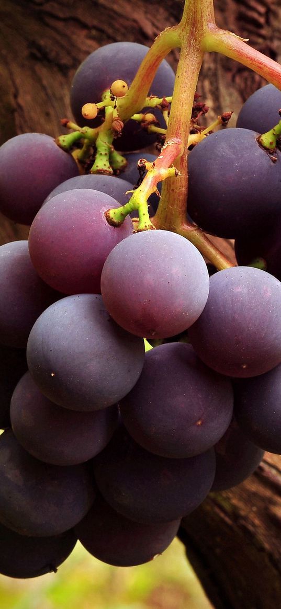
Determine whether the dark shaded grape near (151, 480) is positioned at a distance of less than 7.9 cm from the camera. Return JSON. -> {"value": false}
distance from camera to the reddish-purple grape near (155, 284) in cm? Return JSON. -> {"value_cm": 13.8}
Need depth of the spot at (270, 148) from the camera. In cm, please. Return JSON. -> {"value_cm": 16.5}
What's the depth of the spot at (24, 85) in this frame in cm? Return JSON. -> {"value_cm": 23.3}
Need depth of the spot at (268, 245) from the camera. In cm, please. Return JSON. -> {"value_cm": 17.0}
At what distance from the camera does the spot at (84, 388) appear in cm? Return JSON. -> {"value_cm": 14.4}
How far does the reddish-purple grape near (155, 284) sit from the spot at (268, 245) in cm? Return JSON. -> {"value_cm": 3.9}
